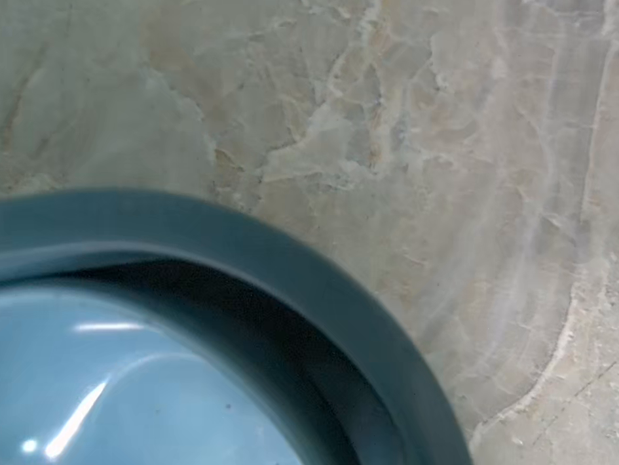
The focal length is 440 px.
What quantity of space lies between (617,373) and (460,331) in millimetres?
48

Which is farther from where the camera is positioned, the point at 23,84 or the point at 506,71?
the point at 23,84

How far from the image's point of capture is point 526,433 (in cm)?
12.1

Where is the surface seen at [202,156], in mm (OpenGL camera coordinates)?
(-30, 20, -138)

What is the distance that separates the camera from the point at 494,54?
126 millimetres

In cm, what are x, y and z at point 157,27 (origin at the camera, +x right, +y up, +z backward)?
(-4.2, 5.4, -14.1)

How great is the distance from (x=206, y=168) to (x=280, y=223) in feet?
0.087

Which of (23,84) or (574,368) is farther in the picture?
(23,84)

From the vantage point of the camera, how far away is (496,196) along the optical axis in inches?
4.90

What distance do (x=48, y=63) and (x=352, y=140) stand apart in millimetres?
91

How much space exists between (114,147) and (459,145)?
101 mm

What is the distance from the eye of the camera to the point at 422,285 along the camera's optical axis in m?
0.127

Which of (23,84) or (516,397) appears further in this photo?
(23,84)

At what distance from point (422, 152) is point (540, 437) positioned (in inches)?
3.44

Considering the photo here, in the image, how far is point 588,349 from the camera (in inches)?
4.68

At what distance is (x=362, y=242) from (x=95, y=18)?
0.097 m

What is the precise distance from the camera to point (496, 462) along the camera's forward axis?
12.2 cm

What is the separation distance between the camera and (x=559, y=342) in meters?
0.120

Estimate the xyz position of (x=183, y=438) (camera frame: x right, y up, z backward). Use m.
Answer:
(-0.036, -0.056, -0.128)

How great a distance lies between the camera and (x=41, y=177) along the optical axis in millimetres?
145

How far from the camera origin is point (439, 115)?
128 millimetres
